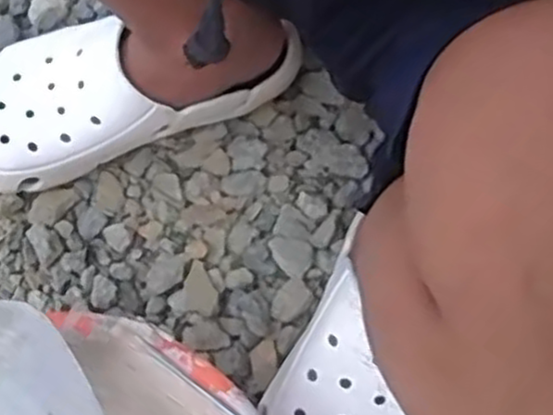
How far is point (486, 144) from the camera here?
0.155m

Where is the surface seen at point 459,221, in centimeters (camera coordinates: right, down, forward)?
(3.2, 0.3, 15.6)

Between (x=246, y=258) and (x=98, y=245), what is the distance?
0.114 metres

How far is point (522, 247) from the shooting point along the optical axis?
133 mm

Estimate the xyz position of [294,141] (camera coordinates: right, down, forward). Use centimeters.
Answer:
(0.9, -5.2, 61.2)

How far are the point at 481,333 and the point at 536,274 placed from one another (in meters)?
0.020

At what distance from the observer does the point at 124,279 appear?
55.9cm

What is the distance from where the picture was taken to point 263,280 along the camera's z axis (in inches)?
22.37

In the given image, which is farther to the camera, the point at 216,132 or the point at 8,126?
the point at 216,132

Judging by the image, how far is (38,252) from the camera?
53.8cm

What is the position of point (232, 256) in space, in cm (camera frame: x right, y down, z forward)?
(-3.7, 3.7, 57.3)

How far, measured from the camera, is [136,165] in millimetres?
584

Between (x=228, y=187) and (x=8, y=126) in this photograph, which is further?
(x=228, y=187)

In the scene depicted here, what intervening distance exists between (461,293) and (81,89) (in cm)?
39.8

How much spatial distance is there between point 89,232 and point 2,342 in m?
0.271

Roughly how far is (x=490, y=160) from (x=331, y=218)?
16.95 inches

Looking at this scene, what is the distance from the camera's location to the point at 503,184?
0.143 metres

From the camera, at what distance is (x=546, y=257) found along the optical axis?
0.127 m

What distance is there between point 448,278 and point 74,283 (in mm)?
432

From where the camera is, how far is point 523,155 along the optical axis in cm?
14.4
